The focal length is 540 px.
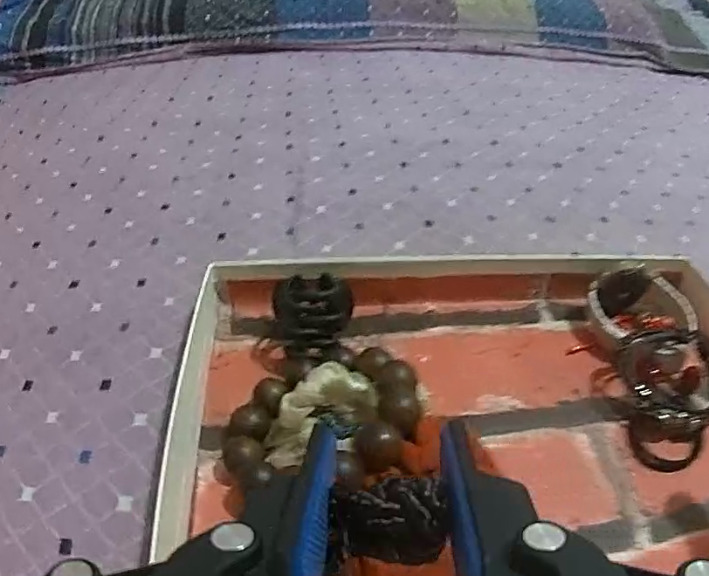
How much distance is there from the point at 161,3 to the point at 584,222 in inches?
32.36

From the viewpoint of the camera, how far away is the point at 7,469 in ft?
0.738

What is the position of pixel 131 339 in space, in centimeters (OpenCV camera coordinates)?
(-13.7, 3.1, 30.9)

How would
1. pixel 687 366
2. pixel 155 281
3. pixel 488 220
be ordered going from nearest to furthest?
1. pixel 687 366
2. pixel 155 281
3. pixel 488 220

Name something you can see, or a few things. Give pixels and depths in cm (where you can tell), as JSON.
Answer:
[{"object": "tray", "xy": [179, 413], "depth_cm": 22.9}, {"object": "dark braided bracelet", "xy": [390, 517]}]

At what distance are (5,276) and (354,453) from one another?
318mm

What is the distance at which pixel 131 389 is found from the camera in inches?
10.86

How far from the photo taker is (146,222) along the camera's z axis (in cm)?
41.8

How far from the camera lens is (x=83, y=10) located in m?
0.821

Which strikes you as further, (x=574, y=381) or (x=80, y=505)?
(x=574, y=381)

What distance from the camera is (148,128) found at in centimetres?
57.6

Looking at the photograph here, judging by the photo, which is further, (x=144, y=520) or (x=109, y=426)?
(x=109, y=426)

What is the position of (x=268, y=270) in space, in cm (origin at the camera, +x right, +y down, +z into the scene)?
(-5.1, -1.0, 31.9)

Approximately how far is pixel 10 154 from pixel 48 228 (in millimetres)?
223

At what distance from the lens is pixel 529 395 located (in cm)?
27.8

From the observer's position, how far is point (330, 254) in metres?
0.384

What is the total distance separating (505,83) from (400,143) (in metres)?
0.326

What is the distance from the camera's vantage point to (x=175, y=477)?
20.8 centimetres
